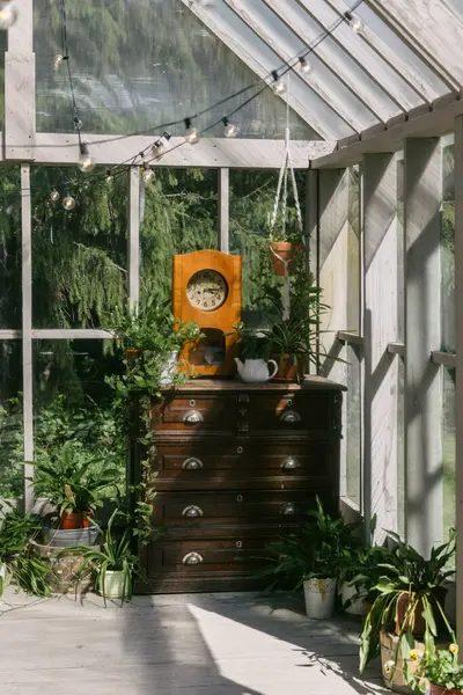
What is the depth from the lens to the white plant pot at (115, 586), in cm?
613.7
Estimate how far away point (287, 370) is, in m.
6.387
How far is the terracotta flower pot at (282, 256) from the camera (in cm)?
643.4
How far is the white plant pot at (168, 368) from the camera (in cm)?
622.3
